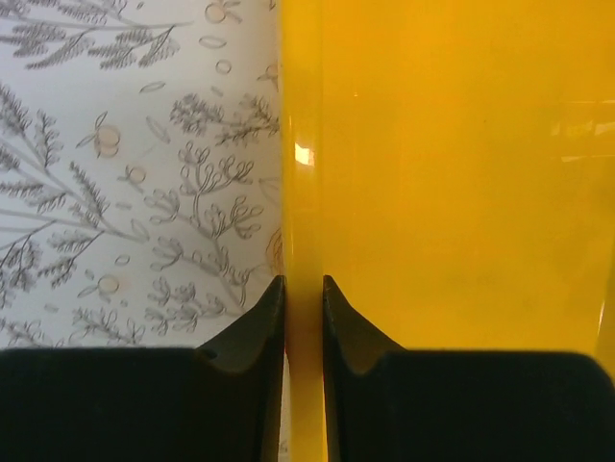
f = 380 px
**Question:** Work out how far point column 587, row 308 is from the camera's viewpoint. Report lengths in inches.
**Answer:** 9.7 inches from the camera.

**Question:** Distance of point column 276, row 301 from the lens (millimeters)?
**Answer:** 113 millimeters.

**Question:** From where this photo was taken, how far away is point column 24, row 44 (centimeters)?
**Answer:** I'd estimate 15.3 centimeters.

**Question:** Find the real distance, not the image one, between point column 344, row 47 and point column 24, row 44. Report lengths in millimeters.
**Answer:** They're about 137 millimeters apart.

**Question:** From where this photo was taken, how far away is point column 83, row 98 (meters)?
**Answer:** It's about 0.162 meters away.

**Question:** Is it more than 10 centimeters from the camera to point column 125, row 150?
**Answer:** yes

